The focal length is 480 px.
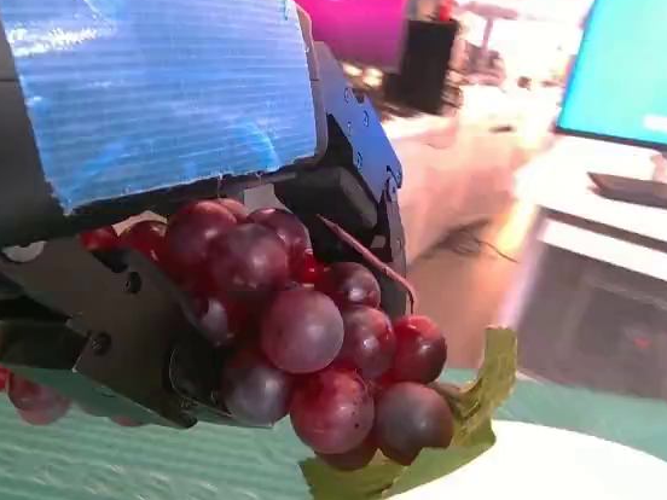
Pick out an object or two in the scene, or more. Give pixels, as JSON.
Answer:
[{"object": "green leaf", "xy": [422, 458]}]

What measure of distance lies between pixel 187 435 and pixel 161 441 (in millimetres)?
19

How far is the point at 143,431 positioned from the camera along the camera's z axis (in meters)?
0.336

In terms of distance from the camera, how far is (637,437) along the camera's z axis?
1.370 feet

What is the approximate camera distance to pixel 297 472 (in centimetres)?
32.4

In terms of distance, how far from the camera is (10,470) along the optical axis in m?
0.289

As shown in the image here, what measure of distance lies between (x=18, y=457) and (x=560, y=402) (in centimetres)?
44.4

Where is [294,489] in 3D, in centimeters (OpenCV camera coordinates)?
(-2.6, 16.0, 31.1)

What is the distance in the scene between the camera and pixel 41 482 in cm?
28.5

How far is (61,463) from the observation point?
30.0 centimetres

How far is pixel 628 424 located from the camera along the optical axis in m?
0.431

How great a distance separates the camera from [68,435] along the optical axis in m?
0.322

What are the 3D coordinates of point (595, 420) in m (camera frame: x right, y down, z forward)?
(0.237, 0.155, 0.429)
